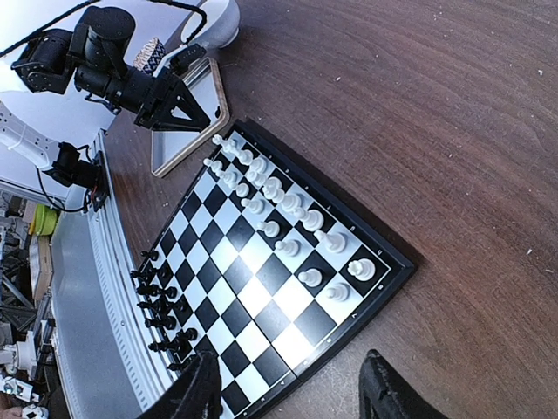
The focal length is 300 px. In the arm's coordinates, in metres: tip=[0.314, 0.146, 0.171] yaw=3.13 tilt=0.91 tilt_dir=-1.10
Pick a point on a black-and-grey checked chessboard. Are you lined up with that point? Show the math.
Black-and-grey checked chessboard: pixel (272, 327)
Spot straight below the gripper: (388, 330)
Offset right in the image ≈ -0.107 m
Offset up in the image ≈ 0.007 m
Image right, in the arm's axes = (cos(yaw), sin(yaw)) = (cos(3.13), sin(3.13)) = (-1.000, 0.012)
Image up, in the arm's axes = (-sin(yaw), cos(yaw)) = (-0.012, -1.000)
Move = offset right × image right + offset up × image up = -0.107 × (-1.000, 0.012) + 0.007 × (-0.012, -1.000) = (0.107, -0.008) m
Goal = tip + move = (0.314, 0.146) + (0.107, -0.008) = (0.421, 0.138) m
Length of the move = √(0.107² + (-0.008)²) = 0.107 m
Lined up (within 0.02 m)? 0.107 ≥ 0.02, so no
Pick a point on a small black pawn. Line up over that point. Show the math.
Small black pawn: pixel (153, 255)
Spot straight below the gripper: (388, 330)
Offset right in the image ≈ -0.307 m
Offset up in the image ≈ 0.095 m
Image right, in the arm's axes = (cos(yaw), sin(yaw)) = (cos(3.13), sin(3.13)) = (-1.000, 0.012)
Image up, in the arm's axes = (-sin(yaw), cos(yaw)) = (-0.012, -1.000)
Move = offset right × image right + offset up × image up = -0.307 × (-1.000, 0.012) + 0.095 × (-0.012, -1.000) = (0.306, -0.099) m
Goal = tip + move = (0.314, 0.146) + (0.306, -0.099) = (0.620, 0.047) m
Length of the move = √(0.306² + (-0.099)²) = 0.322 m
Lined up already (within 0.02 m)? 0.322 ≥ 0.02, so no
